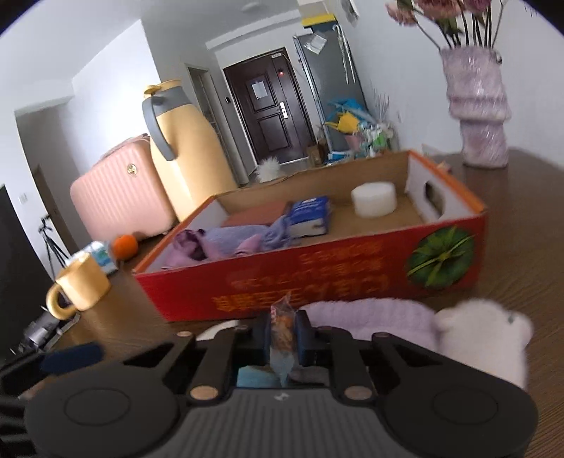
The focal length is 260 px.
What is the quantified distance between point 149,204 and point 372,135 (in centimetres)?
166.5

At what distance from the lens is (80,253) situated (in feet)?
1.53

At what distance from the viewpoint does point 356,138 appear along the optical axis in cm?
225.3

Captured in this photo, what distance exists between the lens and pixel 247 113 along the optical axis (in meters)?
4.16

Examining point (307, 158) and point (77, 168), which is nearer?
point (77, 168)

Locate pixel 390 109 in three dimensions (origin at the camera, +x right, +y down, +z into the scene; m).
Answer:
(0.806, -1.085, 1.628)

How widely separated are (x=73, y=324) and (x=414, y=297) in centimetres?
52.0

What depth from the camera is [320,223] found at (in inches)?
12.90

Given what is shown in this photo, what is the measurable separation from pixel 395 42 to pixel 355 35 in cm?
105.2

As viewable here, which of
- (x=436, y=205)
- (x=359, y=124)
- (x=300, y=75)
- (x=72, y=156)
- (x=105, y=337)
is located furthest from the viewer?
(x=300, y=75)

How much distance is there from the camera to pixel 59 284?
34.7 centimetres

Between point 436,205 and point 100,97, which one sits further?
point 100,97

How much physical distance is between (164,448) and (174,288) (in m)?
0.21

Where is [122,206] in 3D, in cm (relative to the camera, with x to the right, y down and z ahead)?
(-37.8, -11.2, 52.9)

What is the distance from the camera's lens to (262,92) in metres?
3.93

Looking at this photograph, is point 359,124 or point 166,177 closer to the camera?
point 166,177

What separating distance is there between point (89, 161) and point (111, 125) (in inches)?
26.59

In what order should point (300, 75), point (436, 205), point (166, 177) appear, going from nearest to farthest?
point (436, 205) < point (166, 177) < point (300, 75)

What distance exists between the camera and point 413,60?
91.3 centimetres

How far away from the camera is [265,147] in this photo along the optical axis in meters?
4.45

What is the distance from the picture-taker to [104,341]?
0.915ft

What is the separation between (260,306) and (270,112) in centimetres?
463.6

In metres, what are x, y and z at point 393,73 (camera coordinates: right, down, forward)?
(0.700, -1.148, 1.254)
